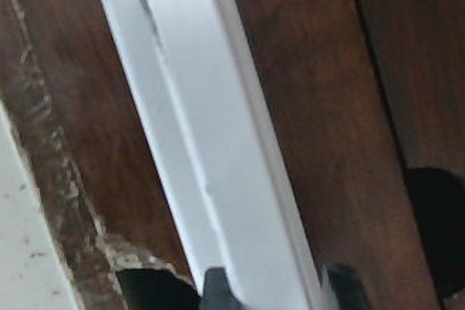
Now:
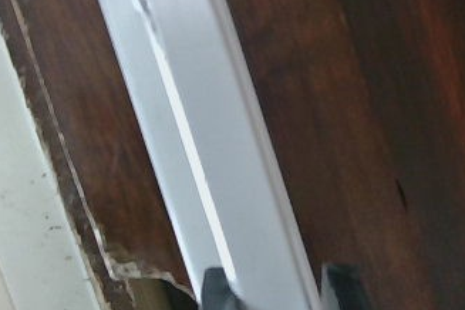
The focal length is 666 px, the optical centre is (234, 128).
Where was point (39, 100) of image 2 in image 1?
[15, 90]
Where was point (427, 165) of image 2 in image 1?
out of view
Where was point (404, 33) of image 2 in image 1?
out of view
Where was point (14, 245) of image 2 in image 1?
out of view
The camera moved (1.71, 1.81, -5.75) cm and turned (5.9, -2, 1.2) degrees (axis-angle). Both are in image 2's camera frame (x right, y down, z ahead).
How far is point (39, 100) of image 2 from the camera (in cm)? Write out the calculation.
In image 1: (15, 90)
Lens distortion: small
Without the rotation = (15, 90) rotated by (-5.9, 2, -1.2) degrees = (41, 163)
Parallax in y = 163 - 100 = 63 px
Pixels from centre = 163 - 128 = 35 px
Depth = (focal length * move down - pixels from centre * move ahead) / parallax = (666 * 1.81 - 35 * (-5.75)) / 63 = (1205.46 - (-201.25)) / 63 = 1406.71 / 63 = 22.3 cm
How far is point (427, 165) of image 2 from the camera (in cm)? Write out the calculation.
In image 1: out of view, so can't triangulate
Depth: about 23.8 cm
